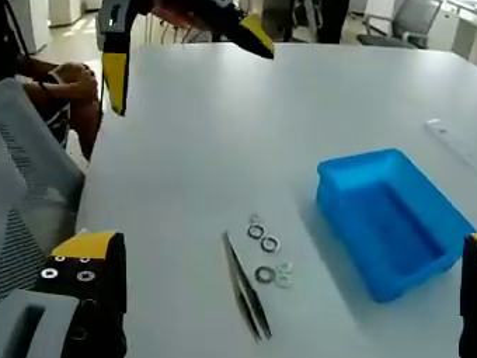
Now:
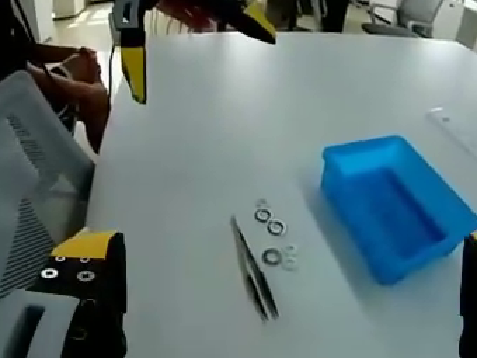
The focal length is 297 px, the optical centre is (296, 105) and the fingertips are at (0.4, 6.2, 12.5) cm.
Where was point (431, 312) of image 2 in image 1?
[429, 328]
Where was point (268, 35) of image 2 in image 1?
[264, 48]
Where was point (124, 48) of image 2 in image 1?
[106, 53]
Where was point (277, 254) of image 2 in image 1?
[270, 272]
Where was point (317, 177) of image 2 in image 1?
[312, 192]
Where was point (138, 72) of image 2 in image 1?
[118, 79]
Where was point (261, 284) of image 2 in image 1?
[254, 302]
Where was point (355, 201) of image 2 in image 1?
[351, 216]
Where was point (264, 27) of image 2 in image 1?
[260, 39]
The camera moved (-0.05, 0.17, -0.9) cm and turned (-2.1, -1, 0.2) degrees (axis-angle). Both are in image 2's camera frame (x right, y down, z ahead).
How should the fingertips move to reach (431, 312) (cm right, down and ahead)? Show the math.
In image 1: (429, 328)
Lens distortion: too large to triangulate
Depth ≈ 21.4 cm
Right of the camera ≈ 13.1 cm
Down from the camera ≈ 20.1 cm
From the fingertips = (right, down, depth) − fingertips = (13.1, 20.1, 21.4) − (0.4, 6.2, 12.5) = (12.7, 13.9, 8.9) cm
Would the fingertips close on that exact spot? no
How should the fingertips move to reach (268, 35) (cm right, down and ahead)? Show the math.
In image 1: (264, 48)
Lens distortion: small
Corrected for the turn = (264, 48) rotated by (2.1, 1, -0.2) degrees = (269, 37)
Disparity in y = 37 − 35 = 2 px, too small to triangulate
Depth ≈ 30.6 cm
Right of the camera = (x − centre x) × depth ÷ focal length = (268 − 296) × 30.6 ÷ 297 = -2.9 cm
Down from the camera = (y − centre y) × depth ÷ focal length = (35 − 105) × 30.6 ÷ 297 = -7.2 cm
From the fingertips = (right, down, depth) − fingertips = (-2.9, -7.2, 30.6) − (0.4, 6.2, 12.5) = (-3.3, -13.4, 18.1) cm
Would the fingertips close on that exact spot? no
